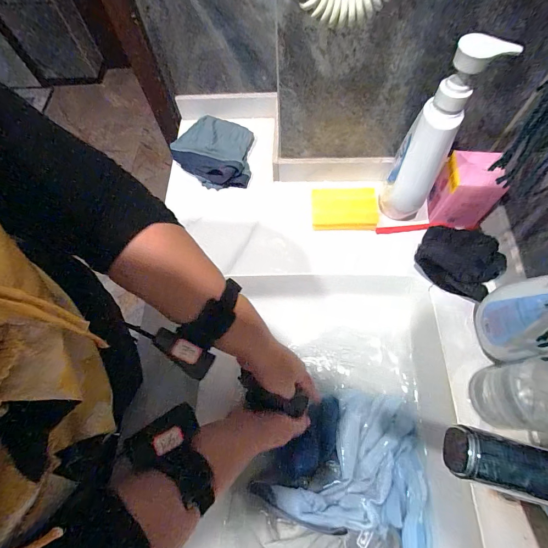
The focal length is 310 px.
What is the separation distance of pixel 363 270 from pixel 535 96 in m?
0.312

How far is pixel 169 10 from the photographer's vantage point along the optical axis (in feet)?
1.574

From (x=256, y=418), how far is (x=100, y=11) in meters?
0.649

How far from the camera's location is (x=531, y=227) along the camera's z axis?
0.430 m

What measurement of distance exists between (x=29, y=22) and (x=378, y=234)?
2.166 ft

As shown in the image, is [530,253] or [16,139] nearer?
[16,139]

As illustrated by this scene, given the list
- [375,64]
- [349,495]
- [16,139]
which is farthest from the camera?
[349,495]

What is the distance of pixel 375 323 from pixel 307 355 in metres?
0.128

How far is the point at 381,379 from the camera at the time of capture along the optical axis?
508 millimetres

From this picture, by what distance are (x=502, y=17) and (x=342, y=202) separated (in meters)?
0.277

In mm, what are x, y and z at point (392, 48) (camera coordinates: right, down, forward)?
(141, -269, 374)

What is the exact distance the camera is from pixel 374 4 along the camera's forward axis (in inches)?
11.20

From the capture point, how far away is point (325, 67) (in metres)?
0.395

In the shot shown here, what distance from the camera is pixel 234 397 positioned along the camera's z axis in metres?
0.465

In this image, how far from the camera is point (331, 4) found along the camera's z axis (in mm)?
291

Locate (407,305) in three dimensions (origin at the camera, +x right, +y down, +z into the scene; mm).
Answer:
(214, 51, 505)

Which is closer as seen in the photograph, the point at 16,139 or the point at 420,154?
the point at 16,139

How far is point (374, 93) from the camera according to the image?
0.423 metres

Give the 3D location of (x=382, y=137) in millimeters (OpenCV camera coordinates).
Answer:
(169, -213, 488)

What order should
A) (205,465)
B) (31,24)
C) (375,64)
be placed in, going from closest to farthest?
(205,465)
(375,64)
(31,24)

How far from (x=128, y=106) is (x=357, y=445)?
73.5cm

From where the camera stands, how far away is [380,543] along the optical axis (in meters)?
0.418
